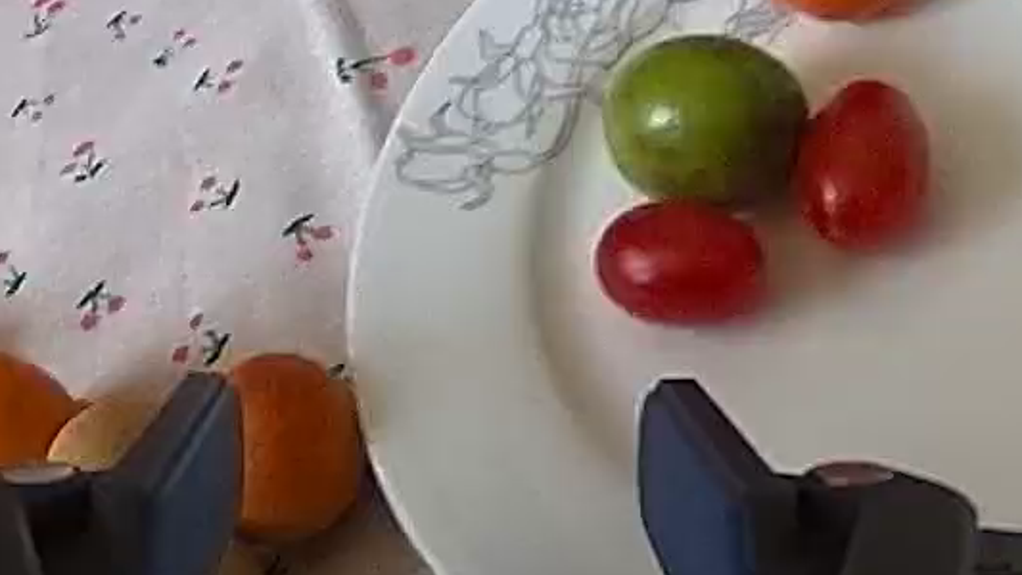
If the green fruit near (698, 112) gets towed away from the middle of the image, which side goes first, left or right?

right

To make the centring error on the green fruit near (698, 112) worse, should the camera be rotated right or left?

left

